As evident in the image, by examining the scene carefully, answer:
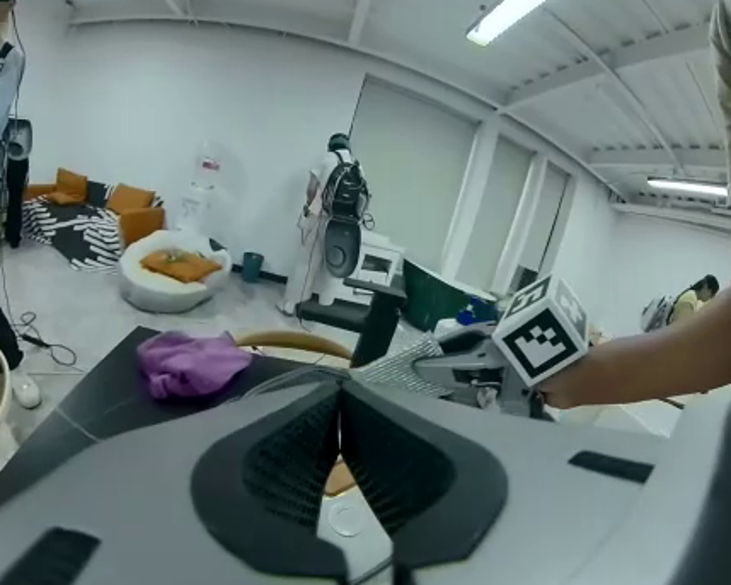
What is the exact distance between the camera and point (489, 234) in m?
3.281

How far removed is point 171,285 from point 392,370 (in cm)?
180.0

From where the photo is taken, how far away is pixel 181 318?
159.6 centimetres

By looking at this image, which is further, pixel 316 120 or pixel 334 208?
pixel 316 120

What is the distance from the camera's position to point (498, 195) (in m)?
3.127

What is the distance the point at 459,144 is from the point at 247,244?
280.1cm

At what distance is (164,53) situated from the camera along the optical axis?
1.562m

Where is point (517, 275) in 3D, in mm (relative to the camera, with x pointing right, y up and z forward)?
(2249, 202, 3601)

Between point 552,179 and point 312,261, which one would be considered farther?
point 552,179

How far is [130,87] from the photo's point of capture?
1.592 metres

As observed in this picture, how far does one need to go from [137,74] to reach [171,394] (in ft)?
11.767

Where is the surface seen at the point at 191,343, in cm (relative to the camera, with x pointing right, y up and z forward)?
(-25.1, -8.3, 33.0)

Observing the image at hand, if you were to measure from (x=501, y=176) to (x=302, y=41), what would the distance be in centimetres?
294.4

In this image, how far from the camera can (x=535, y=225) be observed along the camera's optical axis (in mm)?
3418

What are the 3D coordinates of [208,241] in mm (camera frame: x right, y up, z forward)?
(-1395, 430, 2010)

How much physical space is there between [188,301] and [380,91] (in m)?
2.890

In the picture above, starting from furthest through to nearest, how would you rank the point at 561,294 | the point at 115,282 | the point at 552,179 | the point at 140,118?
the point at 552,179, the point at 140,118, the point at 115,282, the point at 561,294

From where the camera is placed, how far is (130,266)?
1.468 metres

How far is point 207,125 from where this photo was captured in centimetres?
201.9

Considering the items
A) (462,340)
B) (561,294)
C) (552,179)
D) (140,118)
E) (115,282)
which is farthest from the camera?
(552,179)

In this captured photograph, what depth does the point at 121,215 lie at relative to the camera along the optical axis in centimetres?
164.6

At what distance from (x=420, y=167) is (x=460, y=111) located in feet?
2.908

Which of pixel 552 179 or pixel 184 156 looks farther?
pixel 552 179
